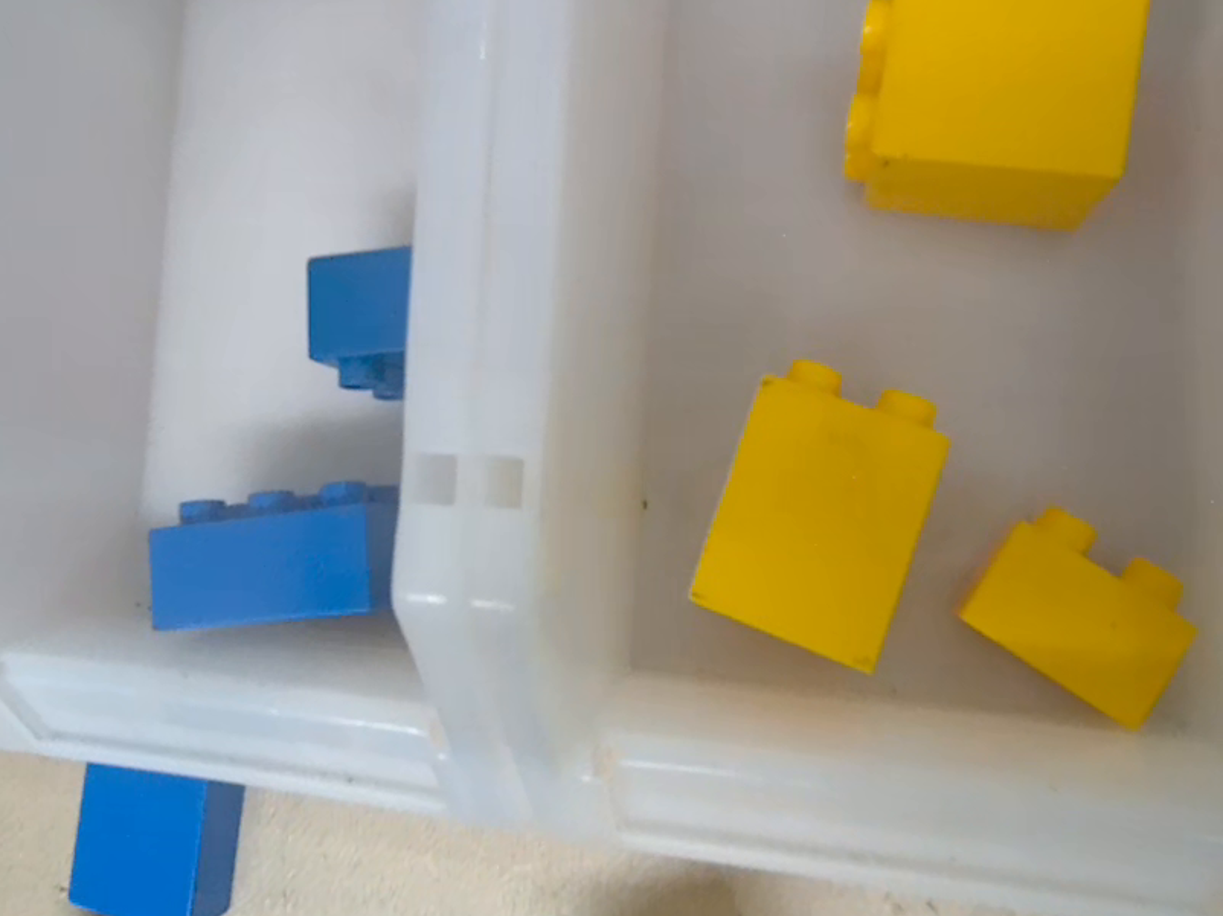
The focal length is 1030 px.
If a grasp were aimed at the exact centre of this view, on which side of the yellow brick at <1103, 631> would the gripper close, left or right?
Left
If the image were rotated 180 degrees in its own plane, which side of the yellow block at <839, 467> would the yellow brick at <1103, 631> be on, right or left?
Left
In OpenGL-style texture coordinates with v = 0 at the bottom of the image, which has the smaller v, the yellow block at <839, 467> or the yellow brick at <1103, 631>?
The yellow brick
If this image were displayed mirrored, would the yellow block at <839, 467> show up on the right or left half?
Left
